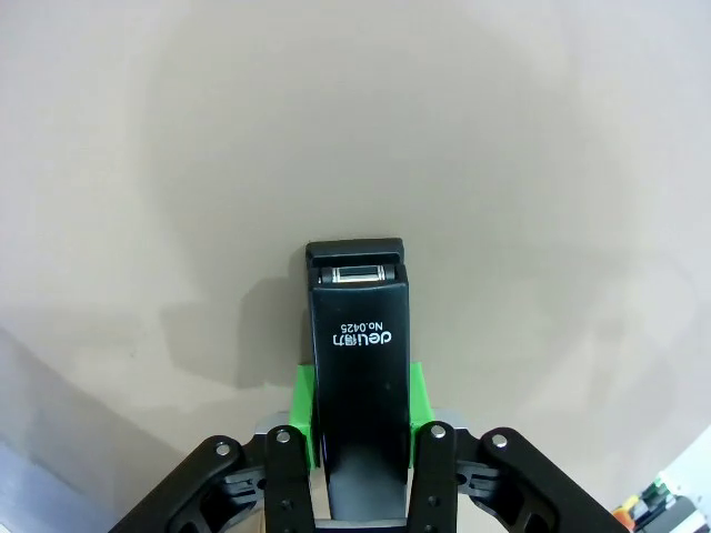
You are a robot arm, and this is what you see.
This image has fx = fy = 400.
Point (271, 478) is it farther from camera than the stapler located at (358, 334)? Return a boolean.
False
Out of point (570, 312) and point (23, 261), which is closer in?
Point (23, 261).
Depth ordering question: point (97, 481) in front of point (73, 218) relative to the camera? Return a boolean.
False
What's the camera depth reading for point (607, 149)?
132 millimeters.
What's the camera depth reading for point (93, 261)?
126 millimeters.
What is the Euclidean distance between the stapler located at (358, 334) and point (73, 218)?
107 millimeters.
